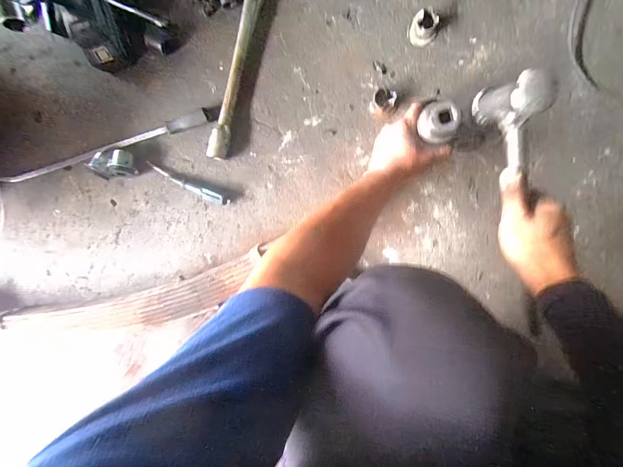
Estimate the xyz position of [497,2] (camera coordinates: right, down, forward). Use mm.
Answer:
(354, -441, 550)

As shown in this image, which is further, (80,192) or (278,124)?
(80,192)

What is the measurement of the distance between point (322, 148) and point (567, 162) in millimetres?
470

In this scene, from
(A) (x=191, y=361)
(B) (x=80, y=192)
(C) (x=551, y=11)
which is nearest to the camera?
(A) (x=191, y=361)

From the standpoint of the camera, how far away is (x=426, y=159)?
18.55 inches

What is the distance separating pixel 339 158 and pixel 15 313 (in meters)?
0.798

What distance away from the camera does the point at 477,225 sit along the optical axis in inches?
22.90

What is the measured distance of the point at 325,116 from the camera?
59.2 centimetres

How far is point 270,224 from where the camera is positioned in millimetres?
623

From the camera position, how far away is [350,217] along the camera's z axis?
15.20 inches

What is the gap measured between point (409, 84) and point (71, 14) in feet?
2.127

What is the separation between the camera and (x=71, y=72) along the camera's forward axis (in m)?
0.710

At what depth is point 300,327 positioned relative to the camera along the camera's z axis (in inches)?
9.52

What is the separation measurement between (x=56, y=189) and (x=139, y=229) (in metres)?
0.242

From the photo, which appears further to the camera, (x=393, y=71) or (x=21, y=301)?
(x=21, y=301)

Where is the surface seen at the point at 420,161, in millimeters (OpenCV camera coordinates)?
(177, -117, 467)

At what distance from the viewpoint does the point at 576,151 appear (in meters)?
0.549

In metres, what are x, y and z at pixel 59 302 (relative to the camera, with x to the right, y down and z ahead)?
(-0.611, 0.168, 0.700)

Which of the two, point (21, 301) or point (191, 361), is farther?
point (21, 301)

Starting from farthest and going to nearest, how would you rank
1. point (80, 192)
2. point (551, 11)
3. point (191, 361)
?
point (80, 192) → point (551, 11) → point (191, 361)

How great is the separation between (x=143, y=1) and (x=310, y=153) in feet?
1.517

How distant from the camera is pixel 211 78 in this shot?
62.1cm

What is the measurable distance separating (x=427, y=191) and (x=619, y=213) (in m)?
0.360
